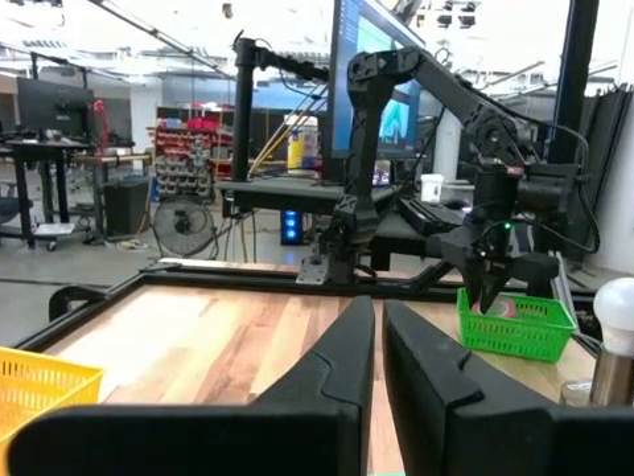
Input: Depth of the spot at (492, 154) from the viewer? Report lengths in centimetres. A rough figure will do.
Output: 56 centimetres
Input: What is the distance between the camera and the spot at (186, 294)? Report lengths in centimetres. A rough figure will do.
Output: 83 centimetres
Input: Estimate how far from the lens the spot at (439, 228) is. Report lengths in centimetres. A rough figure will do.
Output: 114 centimetres
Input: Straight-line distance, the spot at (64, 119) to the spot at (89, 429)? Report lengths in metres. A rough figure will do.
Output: 4.45 metres
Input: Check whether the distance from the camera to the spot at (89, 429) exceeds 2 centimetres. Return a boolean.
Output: true
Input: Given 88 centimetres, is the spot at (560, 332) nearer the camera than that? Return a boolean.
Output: true
